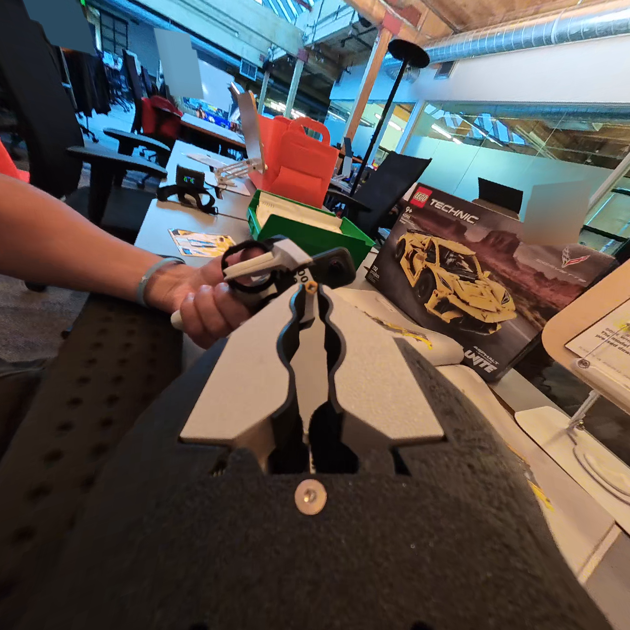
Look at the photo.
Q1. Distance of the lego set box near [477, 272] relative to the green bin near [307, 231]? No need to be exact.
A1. 0.36 m.

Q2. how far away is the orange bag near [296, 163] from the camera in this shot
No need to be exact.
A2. 1.03 m.

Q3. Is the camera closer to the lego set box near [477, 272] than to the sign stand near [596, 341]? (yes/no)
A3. No.

